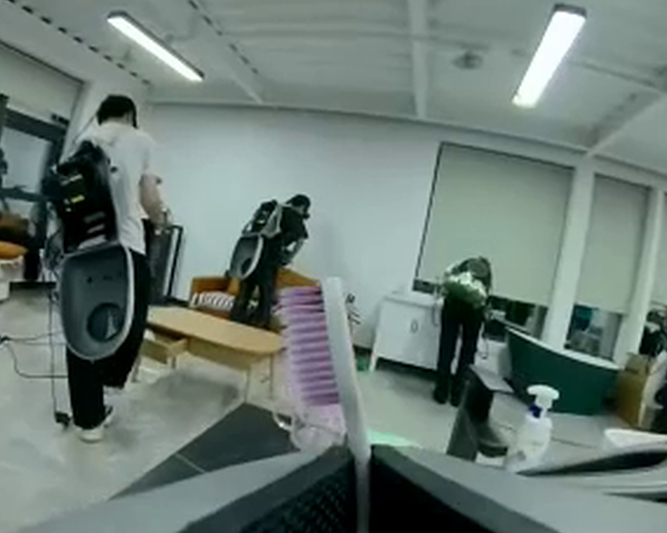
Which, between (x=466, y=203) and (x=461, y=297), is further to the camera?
(x=466, y=203)

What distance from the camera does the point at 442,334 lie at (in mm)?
2835

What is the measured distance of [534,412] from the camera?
1.584 feet

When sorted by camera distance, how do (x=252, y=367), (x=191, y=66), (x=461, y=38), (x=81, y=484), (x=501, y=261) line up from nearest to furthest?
(x=81, y=484) < (x=252, y=367) < (x=461, y=38) < (x=191, y=66) < (x=501, y=261)

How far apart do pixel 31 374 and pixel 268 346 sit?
60.41 inches

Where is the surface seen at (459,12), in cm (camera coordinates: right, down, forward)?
(86.4, -181.0, 211.9)

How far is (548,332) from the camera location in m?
3.590

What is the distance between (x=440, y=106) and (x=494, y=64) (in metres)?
1.023

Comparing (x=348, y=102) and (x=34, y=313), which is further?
(x=348, y=102)

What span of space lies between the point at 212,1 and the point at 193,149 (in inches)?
90.12

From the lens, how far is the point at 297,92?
4.020 meters

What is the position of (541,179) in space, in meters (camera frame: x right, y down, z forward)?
(2.409, -1.031, 3.692)

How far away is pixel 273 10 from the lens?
2552 millimetres

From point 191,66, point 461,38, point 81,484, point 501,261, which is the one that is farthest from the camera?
point 501,261

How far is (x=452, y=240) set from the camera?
3.918 metres

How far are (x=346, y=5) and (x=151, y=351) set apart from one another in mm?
2730

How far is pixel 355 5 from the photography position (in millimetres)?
2328

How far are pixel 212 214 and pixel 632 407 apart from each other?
17.283ft

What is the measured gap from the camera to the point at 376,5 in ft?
7.486

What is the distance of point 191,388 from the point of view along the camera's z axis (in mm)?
2278

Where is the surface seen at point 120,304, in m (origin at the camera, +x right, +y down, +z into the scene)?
(-0.809, 0.140, 1.247)

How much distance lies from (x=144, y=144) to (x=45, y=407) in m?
1.472

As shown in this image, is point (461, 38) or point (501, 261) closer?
point (461, 38)
